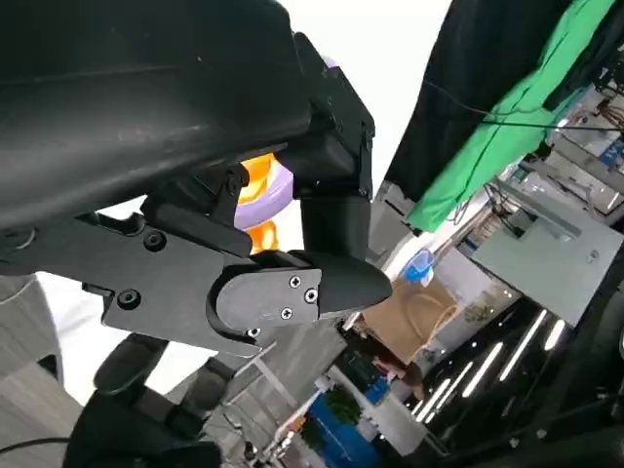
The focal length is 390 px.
Looking at this photo, what's the depth of the spot at (470, 107)? Answer in a sentence.
Answer:
Measured from the camera, the spot at (470, 107) is 2.4 ft away.
Give me the range from the camera to the spot at (479, 385). Answer in a sentence.
Answer:
The distance between the camera and the spot at (479, 385) comes out to 17.0 ft.
From where this photo was taken, how far away is the spot at (10, 298)? Answer in a sentence.
Answer:
Along the camera's viewing axis, the spot at (10, 298) is 3.5 ft out.
What's the length of the vector from the spot at (518, 176) to the spot at (470, 107)? Answer in a sentence.
Answer:
The real-world distance between the spot at (518, 176) and the spot at (470, 107) is approximately 3.0 ft.
Tell me if the spot at (518, 176) is farther away than the spot at (528, 343). Write 1 for yes and 0 for no.
Answer:
0
Is the spot at (421, 304) less than 9 ft out from the lens? Write 1 for yes and 0 for no.
Answer:
1
How far is the spot at (10, 298) away from the spot at (528, 343)? Answer in a sentence.
Answer:
The segment joining the spot at (10, 298) and the spot at (528, 343) has a length of 17.7 ft.
